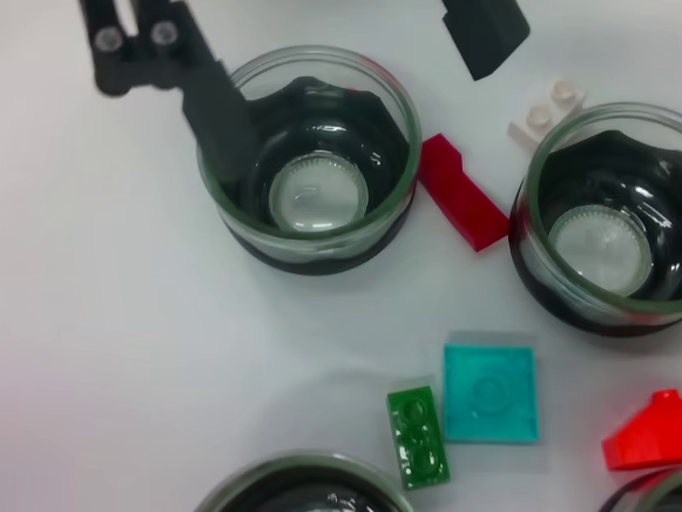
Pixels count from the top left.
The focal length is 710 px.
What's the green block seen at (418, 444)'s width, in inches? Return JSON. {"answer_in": 0.6}
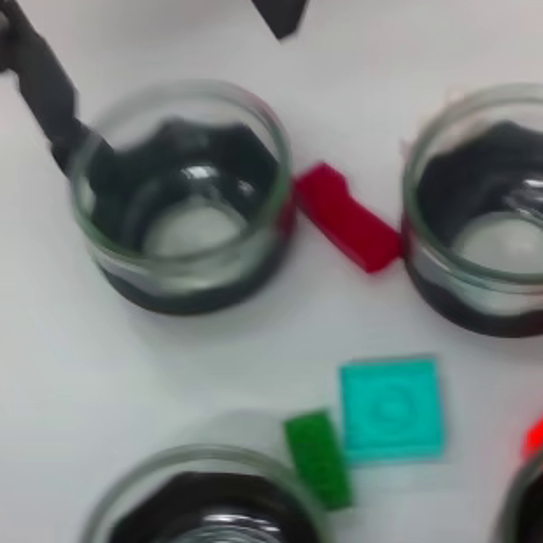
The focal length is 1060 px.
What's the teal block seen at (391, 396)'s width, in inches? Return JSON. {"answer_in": 1.3}
